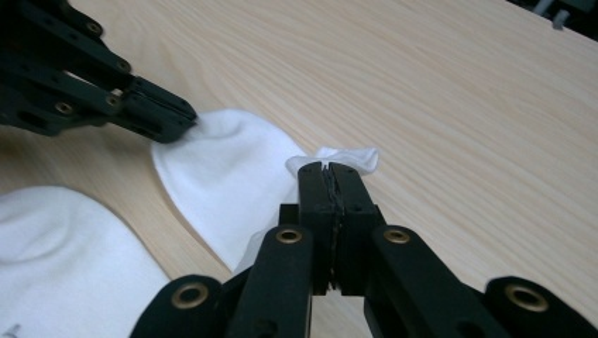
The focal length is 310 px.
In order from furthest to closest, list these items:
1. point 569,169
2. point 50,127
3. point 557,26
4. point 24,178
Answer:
point 557,26 > point 569,169 > point 24,178 > point 50,127

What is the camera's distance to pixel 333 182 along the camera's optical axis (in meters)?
0.095

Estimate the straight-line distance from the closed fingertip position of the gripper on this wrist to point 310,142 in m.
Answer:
0.099

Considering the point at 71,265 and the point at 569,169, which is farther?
the point at 569,169

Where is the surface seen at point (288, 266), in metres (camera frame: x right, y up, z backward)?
(-0.002, -0.019, -0.059)

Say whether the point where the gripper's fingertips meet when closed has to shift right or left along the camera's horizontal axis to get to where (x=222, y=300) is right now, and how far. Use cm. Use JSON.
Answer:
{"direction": "left", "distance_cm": 2.3}

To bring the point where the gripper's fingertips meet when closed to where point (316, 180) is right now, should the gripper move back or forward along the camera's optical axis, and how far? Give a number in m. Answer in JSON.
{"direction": "back", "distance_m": 0.021}

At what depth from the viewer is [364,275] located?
0.077m

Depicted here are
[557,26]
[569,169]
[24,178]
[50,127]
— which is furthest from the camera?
[557,26]

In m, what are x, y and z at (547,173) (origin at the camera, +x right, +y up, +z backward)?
(0.177, -0.004, -0.216)

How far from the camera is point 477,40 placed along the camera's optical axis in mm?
300

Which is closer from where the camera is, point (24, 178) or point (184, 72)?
point (24, 178)

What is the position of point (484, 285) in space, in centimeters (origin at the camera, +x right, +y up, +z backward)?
(10.2, -6.4, -16.7)

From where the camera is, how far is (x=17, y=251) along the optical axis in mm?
149

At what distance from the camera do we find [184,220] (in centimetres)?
17.0

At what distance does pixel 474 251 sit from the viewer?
0.583 feet

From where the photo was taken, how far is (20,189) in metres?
0.161

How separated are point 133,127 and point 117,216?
49 mm

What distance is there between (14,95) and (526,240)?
26.8cm

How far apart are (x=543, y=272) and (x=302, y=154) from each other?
0.157m

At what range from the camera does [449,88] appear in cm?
25.6

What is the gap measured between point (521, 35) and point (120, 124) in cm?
37.6

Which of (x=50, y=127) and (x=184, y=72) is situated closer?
(x=50, y=127)

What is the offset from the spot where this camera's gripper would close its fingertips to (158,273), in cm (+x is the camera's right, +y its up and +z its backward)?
(-7.8, -4.5, -3.8)

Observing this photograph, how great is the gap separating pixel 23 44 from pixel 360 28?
25.0 cm

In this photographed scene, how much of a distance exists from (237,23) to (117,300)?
0.776 feet

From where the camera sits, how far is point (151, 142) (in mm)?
195
